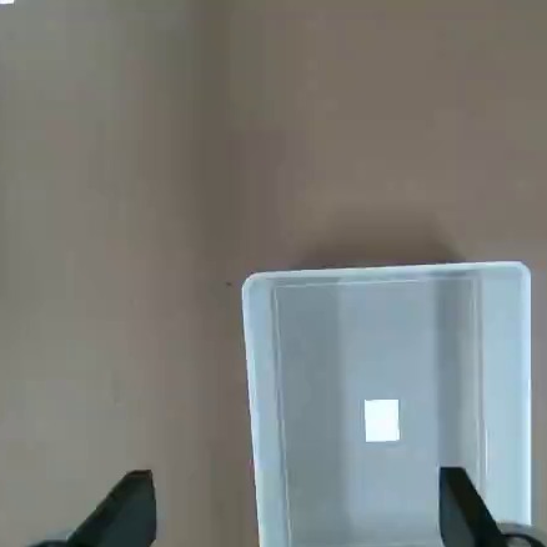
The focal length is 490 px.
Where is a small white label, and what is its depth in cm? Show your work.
Position in the image: (380, 411)
Endpoints: (382, 400), (382, 441)
Apparent size = 441 − 400 = 41 px
True size ≈ 4.5 cm
Depth = focal length × true size / apparent size = 490 × 4.5 / 41 = 53.8 cm
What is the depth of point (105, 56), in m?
0.483
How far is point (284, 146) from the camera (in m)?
0.489
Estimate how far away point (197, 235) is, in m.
0.497
